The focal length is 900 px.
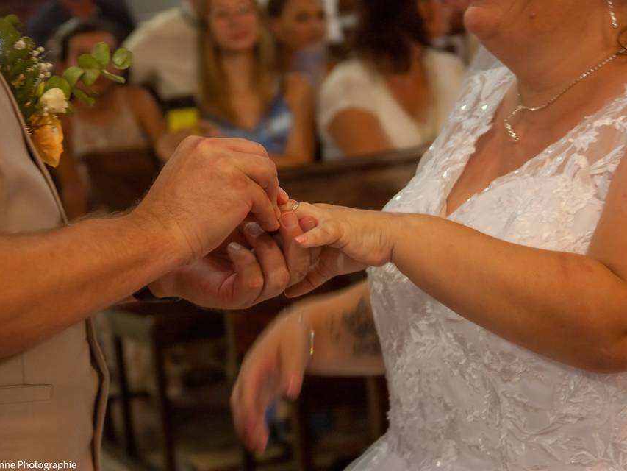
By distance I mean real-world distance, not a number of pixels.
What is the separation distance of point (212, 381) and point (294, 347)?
3273 mm

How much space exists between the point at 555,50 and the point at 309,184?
1.70 meters

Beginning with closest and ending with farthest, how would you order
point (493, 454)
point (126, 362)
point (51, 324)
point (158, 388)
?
point (51, 324) < point (493, 454) < point (158, 388) < point (126, 362)

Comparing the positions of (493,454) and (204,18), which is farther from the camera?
(204,18)

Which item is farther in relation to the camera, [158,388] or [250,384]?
[158,388]

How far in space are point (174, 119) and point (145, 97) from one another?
9.5 inches

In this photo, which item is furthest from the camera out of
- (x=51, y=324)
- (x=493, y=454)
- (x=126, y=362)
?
(x=126, y=362)

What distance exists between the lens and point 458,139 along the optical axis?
2033 mm

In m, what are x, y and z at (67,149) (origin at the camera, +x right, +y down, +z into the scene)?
(-1.29, -0.45, 4.73)

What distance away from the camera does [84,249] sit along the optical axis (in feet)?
4.35

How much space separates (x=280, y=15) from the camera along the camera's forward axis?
4.83 metres

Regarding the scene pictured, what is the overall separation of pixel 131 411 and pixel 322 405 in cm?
171

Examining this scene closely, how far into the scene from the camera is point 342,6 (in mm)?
6151

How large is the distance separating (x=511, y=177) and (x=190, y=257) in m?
0.68

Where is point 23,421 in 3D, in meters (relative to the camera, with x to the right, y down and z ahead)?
(-0.44, 0.28, 1.37)

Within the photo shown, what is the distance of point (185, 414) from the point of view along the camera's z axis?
5.13m

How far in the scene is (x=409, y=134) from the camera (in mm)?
4189

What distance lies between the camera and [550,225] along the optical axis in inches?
63.3

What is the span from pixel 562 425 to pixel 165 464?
2591 millimetres

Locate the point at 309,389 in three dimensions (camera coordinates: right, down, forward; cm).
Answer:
(-1, 54, 315)

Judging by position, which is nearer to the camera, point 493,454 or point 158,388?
point 493,454

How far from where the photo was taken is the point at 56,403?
56.4 inches

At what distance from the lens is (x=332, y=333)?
6.60 feet
